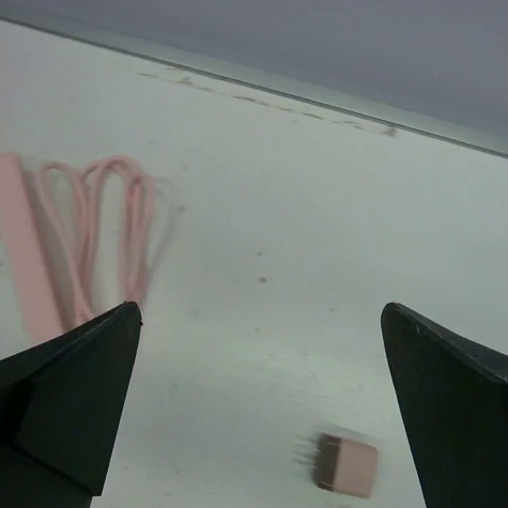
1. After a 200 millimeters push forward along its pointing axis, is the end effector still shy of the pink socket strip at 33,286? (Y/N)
N.
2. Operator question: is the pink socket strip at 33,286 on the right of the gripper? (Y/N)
N.
